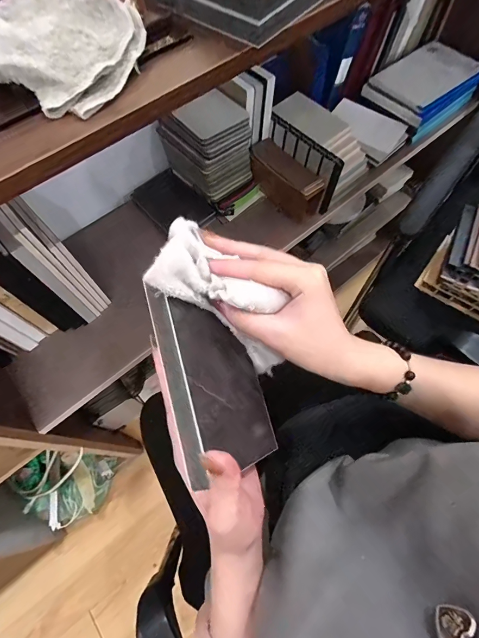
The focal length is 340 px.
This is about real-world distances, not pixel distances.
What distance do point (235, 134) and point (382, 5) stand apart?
364 millimetres

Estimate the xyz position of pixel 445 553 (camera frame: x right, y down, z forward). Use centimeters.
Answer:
(12.1, 13.8, 19.8)

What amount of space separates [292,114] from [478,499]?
2.422 feet

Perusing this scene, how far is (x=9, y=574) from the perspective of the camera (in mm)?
867

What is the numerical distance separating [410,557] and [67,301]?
51.8cm

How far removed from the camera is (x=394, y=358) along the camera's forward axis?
282mm

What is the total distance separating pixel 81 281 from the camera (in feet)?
1.695

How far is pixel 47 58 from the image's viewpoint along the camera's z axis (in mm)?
250

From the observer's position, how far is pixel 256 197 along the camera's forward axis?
2.250 feet

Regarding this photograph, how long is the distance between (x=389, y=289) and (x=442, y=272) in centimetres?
11.4

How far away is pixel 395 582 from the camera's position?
0.662 feet

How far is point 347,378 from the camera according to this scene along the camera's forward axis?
272 mm

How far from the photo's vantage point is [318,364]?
0.873ft

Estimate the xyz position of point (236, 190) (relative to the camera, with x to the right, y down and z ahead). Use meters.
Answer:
(-0.006, -0.256, 0.668)

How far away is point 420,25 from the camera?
69.8 centimetres

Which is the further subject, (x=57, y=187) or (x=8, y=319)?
(x=57, y=187)

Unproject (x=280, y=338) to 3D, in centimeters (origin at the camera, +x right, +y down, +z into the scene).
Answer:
(3.1, 1.4, 25.3)

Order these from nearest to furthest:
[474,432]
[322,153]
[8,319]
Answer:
[474,432], [8,319], [322,153]

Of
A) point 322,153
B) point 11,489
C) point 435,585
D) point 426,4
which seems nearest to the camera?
point 435,585

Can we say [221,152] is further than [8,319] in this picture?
Yes

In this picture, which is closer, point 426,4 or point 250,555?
point 250,555

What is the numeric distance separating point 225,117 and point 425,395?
53.8 centimetres

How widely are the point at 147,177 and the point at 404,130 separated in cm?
54.2
